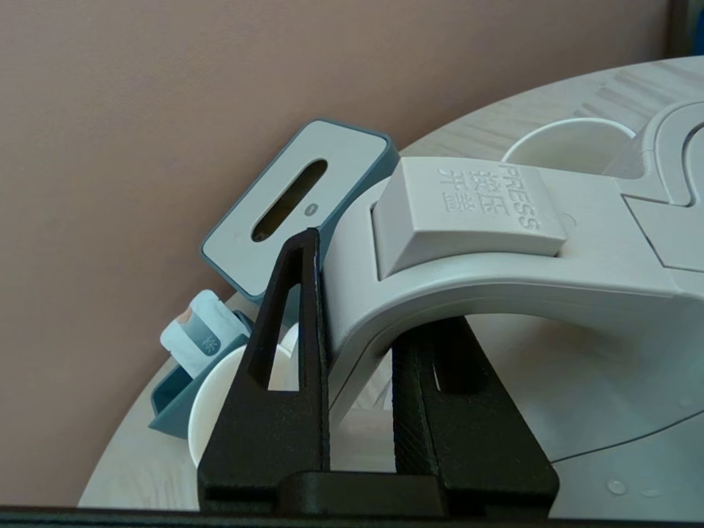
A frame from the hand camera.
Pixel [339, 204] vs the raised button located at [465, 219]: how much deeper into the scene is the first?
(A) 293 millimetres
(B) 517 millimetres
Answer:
(A) 293 millimetres
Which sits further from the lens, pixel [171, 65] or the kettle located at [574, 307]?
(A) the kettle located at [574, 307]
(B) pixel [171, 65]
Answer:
(B) pixel [171, 65]
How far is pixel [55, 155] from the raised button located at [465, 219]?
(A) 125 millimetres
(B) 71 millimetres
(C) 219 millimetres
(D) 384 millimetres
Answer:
(D) 384 millimetres
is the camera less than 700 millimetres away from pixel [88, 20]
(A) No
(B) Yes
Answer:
(B) Yes
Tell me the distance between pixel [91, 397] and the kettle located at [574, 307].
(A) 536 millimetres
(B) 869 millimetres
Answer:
(A) 536 millimetres
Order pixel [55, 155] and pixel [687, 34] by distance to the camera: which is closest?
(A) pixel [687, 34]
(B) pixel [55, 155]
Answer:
(B) pixel [55, 155]
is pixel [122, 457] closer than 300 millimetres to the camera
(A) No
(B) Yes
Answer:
(A) No
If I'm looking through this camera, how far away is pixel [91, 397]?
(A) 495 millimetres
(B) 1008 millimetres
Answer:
(A) 495 millimetres
